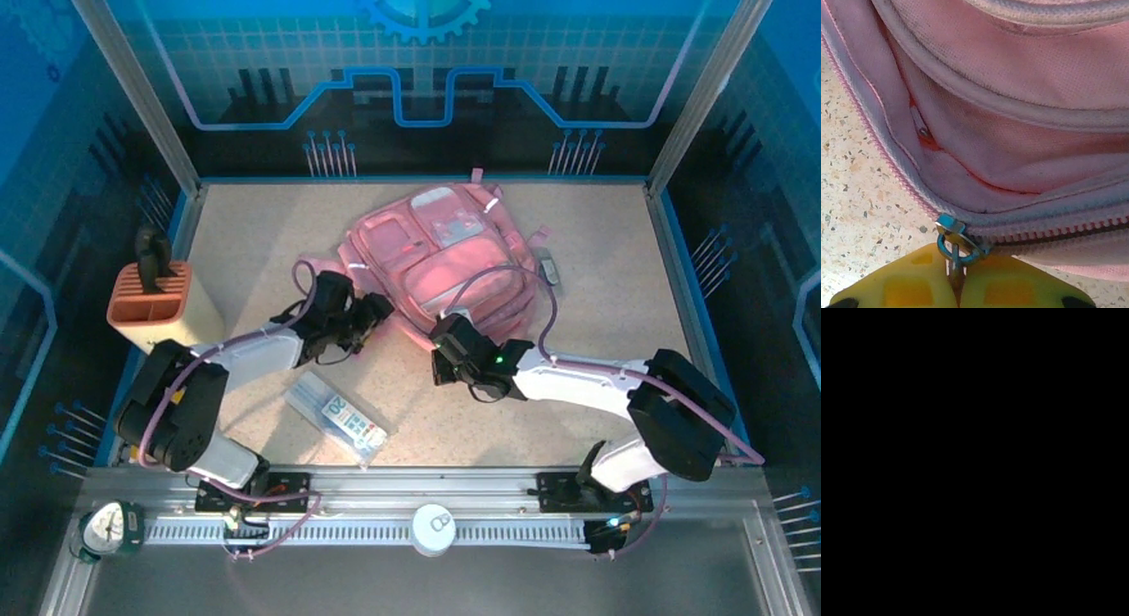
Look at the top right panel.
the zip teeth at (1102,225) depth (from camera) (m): 0.08
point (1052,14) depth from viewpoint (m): 0.10
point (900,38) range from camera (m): 0.12
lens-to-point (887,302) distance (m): 0.07
